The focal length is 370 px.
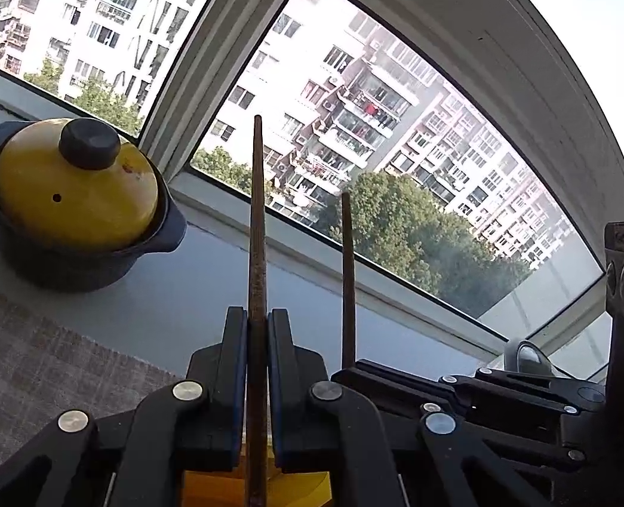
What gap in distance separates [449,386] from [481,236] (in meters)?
0.468

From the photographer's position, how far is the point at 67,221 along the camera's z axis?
0.212 metres

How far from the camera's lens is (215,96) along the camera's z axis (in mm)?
355

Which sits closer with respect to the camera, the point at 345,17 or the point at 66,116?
the point at 345,17

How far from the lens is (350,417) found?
0.240 ft

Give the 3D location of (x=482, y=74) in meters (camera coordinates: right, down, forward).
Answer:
(0.190, -0.183, 0.330)

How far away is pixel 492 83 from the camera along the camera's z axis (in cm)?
33.4

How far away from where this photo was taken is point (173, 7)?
309 millimetres

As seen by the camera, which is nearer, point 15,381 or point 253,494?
point 253,494

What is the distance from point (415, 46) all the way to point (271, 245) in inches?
12.02

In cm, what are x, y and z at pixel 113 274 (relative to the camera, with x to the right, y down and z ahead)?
(-15.9, 2.0, 26.7)

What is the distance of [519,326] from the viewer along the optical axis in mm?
753

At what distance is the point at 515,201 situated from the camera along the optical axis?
1.677 feet

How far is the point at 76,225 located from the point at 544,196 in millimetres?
619

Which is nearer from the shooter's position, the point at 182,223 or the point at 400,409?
the point at 400,409

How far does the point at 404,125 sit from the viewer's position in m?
0.424

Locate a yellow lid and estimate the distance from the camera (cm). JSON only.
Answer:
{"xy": [74, 206], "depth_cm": 21.6}

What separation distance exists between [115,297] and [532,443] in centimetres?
32.1
